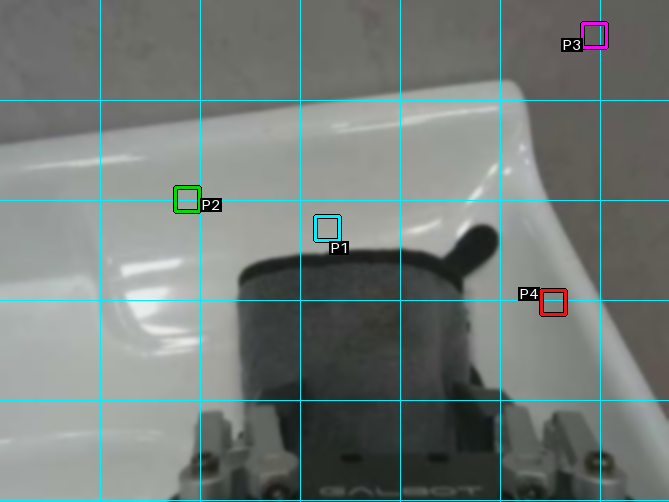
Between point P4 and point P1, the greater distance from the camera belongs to point P1.
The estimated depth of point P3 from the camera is 11 inches.
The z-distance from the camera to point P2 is 11 inches.
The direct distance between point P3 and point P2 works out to 8 inches.
